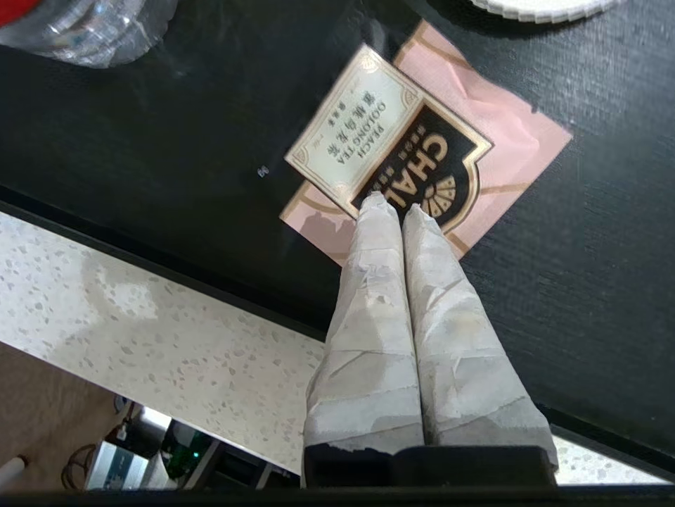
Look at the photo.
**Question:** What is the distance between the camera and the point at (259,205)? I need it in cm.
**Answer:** It's about 17.5 cm away.

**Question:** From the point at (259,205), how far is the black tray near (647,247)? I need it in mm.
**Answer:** 146 mm or so.

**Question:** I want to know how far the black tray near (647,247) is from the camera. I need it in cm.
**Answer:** Around 16.2 cm.

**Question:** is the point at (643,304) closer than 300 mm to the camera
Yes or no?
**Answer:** yes

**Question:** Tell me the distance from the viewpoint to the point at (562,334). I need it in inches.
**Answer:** Its depth is about 6.8 in.

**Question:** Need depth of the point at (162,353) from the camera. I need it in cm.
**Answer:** 19.7 cm, roughly.

